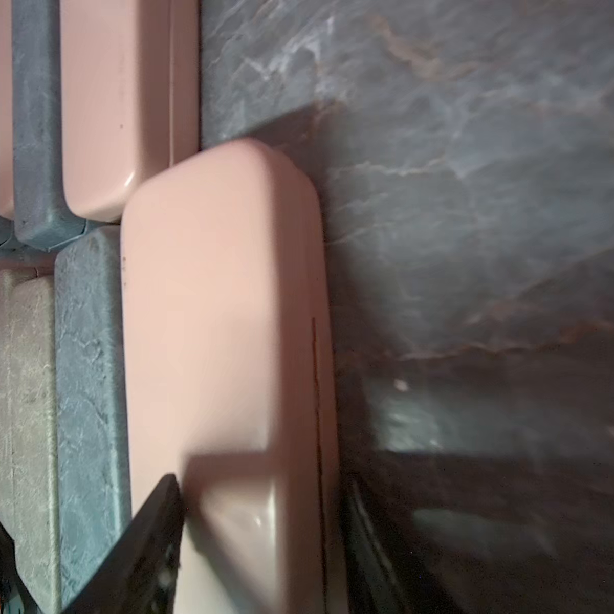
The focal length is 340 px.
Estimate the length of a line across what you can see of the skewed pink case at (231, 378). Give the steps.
True span: about 6.4 cm
Edge pixels: (126, 385), (332, 373)
Apparent span = sqrt((332 - 126)^2 + (385 - 373)^2) = 206 px
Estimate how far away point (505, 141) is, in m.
0.072
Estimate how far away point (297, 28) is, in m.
0.108
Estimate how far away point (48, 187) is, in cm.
16.5
